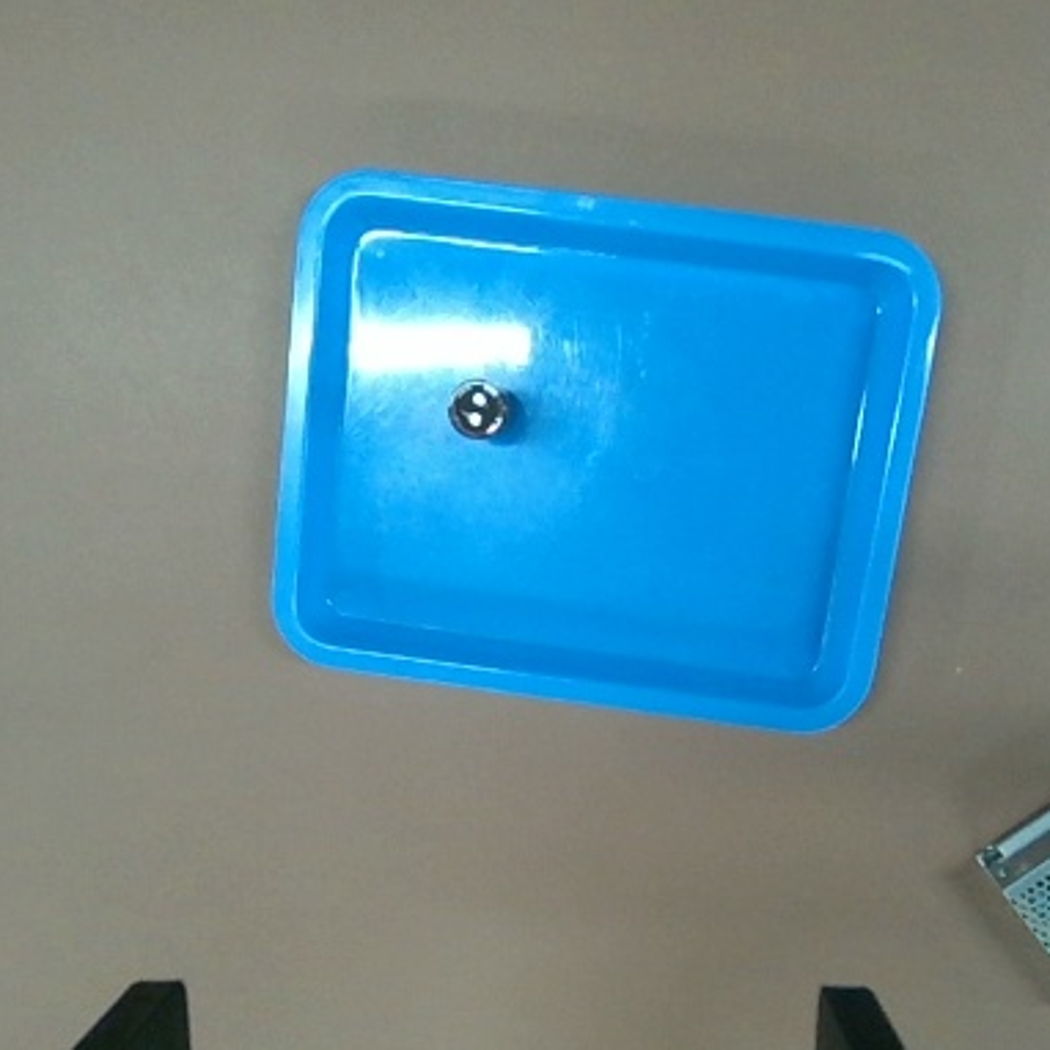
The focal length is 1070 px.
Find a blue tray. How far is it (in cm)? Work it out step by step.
Position in the image: (666, 542)
Edges: (287, 414), (906, 488)
Size in the image = sqrt((906 - 287)**2 + (488 - 414)**2) = 623 px
Actual size ~ 33.4 cm
Distance from the camera = focal length * actual size / size in the image = 1070 * 33.4 / 623 = 57.4 cm
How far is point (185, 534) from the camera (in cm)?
61.7
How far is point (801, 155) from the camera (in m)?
0.559
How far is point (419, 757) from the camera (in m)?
0.635
